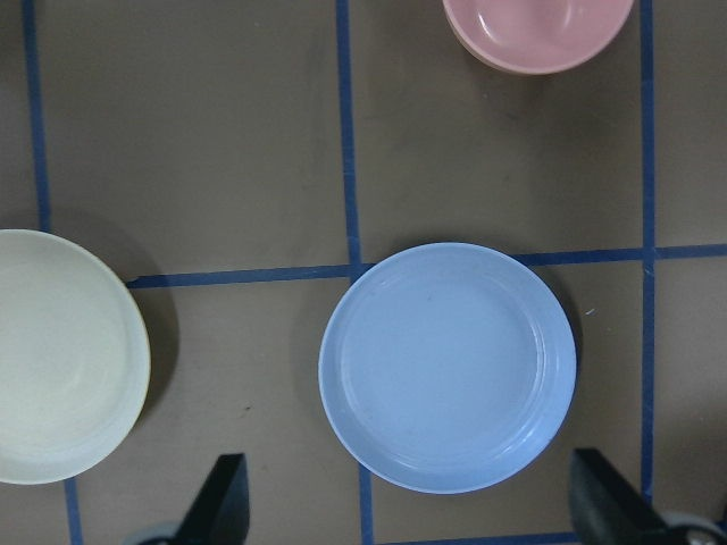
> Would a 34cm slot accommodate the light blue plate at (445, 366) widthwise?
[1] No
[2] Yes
[2] Yes
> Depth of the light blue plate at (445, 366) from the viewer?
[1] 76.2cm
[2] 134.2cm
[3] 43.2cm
[3] 43.2cm
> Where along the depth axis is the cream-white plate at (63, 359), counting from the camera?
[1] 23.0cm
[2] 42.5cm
[2] 42.5cm
